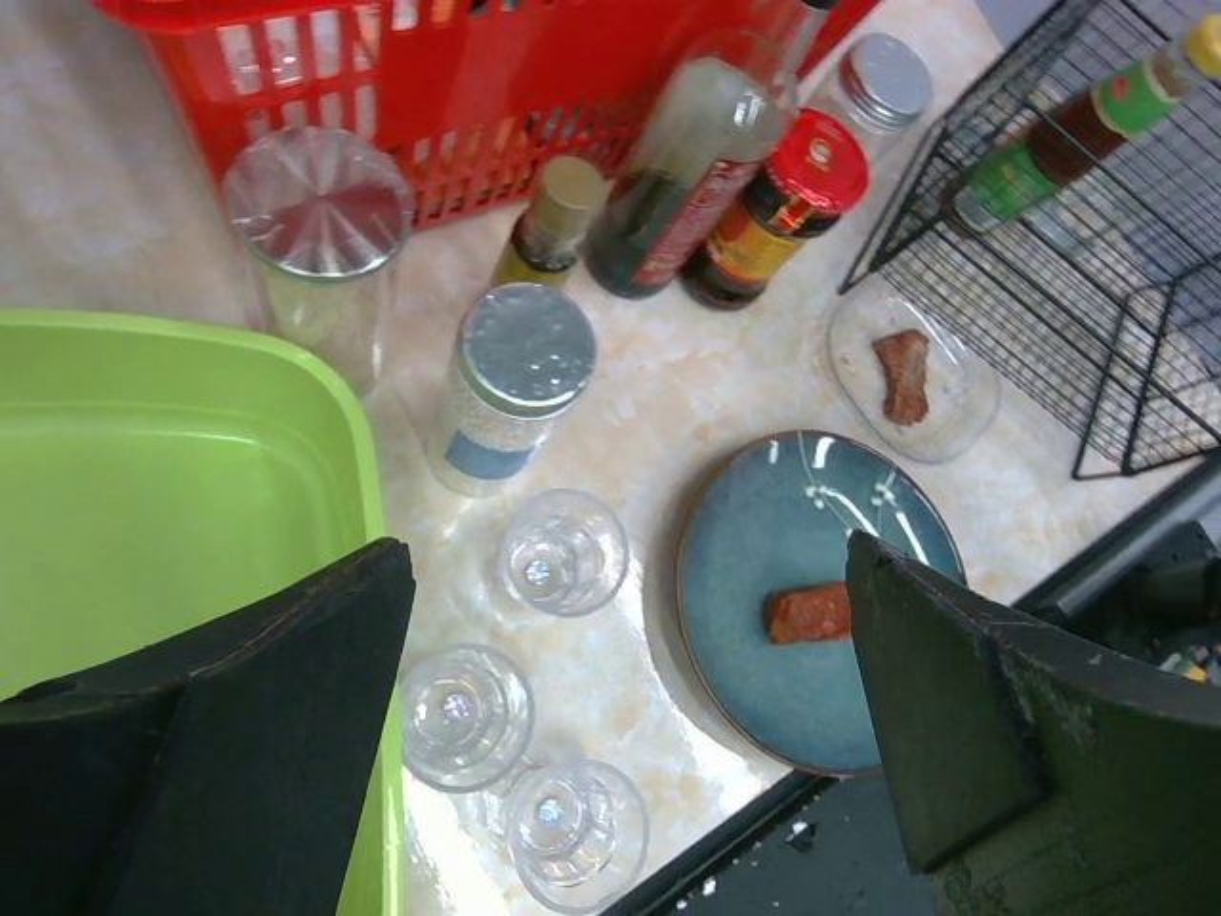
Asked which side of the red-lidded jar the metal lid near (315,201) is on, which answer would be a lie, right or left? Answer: right
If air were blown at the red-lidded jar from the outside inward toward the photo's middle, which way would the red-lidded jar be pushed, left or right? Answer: left
